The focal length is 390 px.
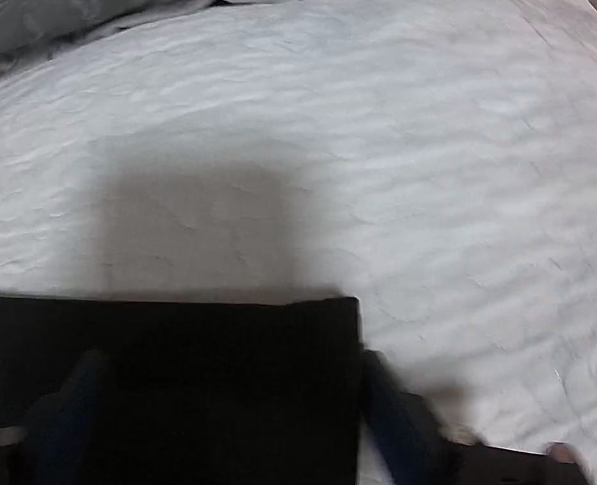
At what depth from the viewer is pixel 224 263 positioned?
0.136 metres

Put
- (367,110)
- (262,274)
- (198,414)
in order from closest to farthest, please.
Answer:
(198,414) < (262,274) < (367,110)

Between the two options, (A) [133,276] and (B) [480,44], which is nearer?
(A) [133,276]

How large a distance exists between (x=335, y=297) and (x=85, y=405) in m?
0.084

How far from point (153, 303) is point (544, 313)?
14.0 centimetres

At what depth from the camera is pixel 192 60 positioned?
18.3 cm

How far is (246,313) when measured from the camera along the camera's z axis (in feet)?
0.408

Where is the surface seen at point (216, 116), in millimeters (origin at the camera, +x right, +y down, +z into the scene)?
(-35, -55, 164)

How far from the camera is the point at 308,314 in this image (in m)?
0.123

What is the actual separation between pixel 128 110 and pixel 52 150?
44 mm

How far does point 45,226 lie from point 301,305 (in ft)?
0.376

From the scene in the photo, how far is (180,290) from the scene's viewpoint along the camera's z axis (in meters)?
0.132

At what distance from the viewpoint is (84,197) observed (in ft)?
0.492

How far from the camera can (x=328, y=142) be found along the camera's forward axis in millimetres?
155

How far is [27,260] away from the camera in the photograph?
0.138 m

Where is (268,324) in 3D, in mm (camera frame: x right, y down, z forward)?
(-9, 26, 123)

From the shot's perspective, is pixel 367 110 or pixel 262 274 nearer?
pixel 262 274

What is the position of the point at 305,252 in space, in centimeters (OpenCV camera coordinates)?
(0.2, 0.3, 13.6)

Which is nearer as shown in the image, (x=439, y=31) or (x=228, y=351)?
(x=228, y=351)

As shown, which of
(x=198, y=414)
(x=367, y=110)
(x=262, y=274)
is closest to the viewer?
(x=198, y=414)

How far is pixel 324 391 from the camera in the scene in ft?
0.370

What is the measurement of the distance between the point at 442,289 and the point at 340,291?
36 mm

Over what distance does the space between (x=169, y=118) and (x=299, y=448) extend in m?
0.145
